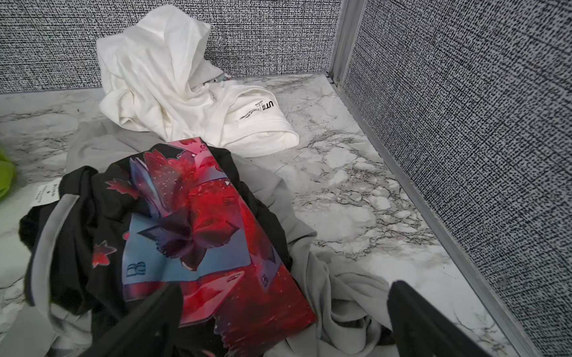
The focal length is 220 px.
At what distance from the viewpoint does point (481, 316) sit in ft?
0.819

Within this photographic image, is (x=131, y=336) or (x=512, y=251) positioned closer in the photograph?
(x=131, y=336)

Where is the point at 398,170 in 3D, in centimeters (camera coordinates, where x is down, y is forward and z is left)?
(-1.6, 42.4, -21.8)

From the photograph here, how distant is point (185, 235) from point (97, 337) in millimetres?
88

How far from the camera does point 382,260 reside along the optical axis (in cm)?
27.7

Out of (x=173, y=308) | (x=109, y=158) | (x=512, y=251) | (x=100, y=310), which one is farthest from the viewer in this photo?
(x=512, y=251)

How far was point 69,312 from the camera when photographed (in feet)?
0.551

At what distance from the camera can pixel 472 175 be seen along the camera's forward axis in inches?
12.35

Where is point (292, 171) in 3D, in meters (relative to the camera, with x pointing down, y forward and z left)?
(-0.012, 0.350, -0.011)

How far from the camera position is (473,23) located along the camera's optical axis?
0.276m

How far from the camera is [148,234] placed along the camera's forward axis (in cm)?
16.2

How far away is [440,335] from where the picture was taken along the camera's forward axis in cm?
6.9

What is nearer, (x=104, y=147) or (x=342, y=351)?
(x=342, y=351)

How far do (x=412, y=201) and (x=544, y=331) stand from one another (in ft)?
0.634

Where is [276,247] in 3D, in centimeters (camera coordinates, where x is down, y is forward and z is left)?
(5.8, 20.1, 0.9)

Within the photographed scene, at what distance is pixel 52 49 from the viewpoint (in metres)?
0.397

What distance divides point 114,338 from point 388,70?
0.504 m

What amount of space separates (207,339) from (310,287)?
92mm

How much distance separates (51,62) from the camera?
0.409m

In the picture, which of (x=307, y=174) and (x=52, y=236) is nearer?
(x=52, y=236)

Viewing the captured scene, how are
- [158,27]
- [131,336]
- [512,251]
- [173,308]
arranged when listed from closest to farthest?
1. [131,336]
2. [173,308]
3. [512,251]
4. [158,27]

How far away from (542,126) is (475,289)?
18.9 cm

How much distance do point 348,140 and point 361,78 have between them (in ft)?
0.656
